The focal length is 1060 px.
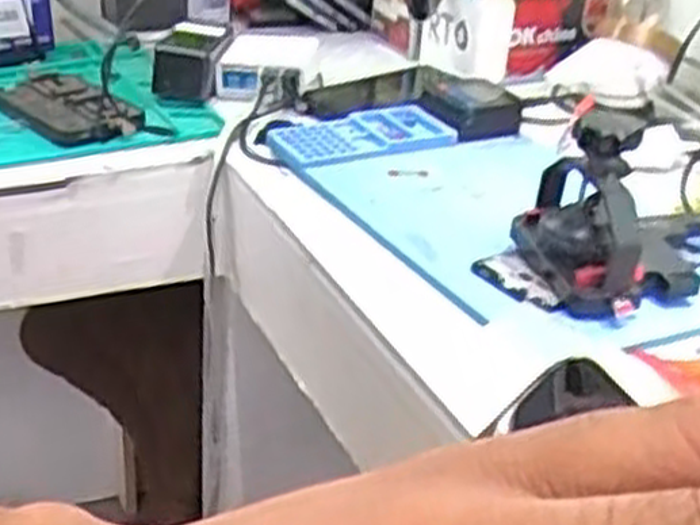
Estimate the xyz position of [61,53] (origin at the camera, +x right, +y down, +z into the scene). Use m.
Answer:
(-0.297, -0.215, 1.068)

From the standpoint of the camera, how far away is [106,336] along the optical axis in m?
0.939

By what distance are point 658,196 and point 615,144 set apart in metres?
0.256

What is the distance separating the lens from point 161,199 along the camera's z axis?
894 millimetres

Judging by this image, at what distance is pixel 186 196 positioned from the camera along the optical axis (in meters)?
0.902

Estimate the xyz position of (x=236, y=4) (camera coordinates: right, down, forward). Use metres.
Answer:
(-0.141, -0.311, 1.290)

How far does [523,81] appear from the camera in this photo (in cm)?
111.4

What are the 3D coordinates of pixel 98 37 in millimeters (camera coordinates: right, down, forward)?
(-271, -241, 1121)

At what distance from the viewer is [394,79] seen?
3.640 feet

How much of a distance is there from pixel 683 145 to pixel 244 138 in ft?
1.187

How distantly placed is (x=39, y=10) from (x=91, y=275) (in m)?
0.286

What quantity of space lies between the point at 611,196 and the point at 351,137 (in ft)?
0.909

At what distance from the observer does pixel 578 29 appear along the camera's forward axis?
1093mm

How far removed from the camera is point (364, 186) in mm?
876

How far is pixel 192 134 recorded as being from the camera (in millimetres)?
938

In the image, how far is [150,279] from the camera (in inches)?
36.55

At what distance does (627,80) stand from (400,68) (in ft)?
0.739

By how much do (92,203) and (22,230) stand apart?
2.46 inches
